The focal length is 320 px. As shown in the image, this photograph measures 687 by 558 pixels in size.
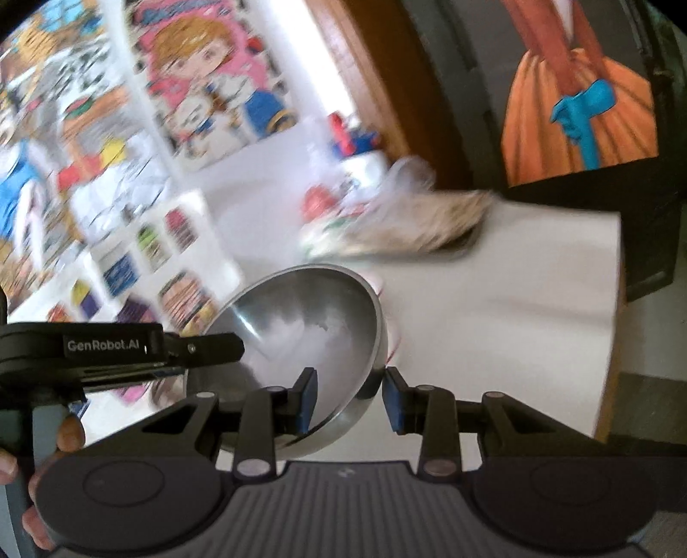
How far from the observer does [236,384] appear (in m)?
0.176

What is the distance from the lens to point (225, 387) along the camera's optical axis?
17.0 cm

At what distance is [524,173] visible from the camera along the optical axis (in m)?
0.696

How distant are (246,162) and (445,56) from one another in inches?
20.83

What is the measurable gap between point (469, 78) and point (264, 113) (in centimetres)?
48.6

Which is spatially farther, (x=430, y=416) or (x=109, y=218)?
(x=109, y=218)

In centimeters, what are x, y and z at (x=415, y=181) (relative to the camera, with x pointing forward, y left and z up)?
(46.5, -10.7, 18.2)

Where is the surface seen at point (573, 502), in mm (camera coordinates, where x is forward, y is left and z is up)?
(37, -40, -37)

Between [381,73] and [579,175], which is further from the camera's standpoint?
[579,175]

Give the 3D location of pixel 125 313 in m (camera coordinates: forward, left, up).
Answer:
(0.372, 0.315, -0.021)

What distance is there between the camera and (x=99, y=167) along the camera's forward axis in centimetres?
31.6

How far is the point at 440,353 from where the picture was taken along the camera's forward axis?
270 millimetres

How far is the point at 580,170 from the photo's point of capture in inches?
25.60

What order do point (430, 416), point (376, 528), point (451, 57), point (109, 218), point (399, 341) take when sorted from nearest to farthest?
point (376, 528) < point (430, 416) < point (399, 341) < point (109, 218) < point (451, 57)

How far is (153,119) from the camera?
357 millimetres

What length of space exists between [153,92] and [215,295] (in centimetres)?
34.9

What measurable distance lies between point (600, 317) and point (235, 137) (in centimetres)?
55.6

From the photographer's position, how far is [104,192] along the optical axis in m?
0.330

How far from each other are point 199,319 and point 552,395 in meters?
0.460

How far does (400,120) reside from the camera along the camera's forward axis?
1.737 ft

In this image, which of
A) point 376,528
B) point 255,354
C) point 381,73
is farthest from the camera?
point 381,73

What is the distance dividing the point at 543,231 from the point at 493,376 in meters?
0.240

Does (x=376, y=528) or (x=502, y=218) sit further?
(x=502, y=218)
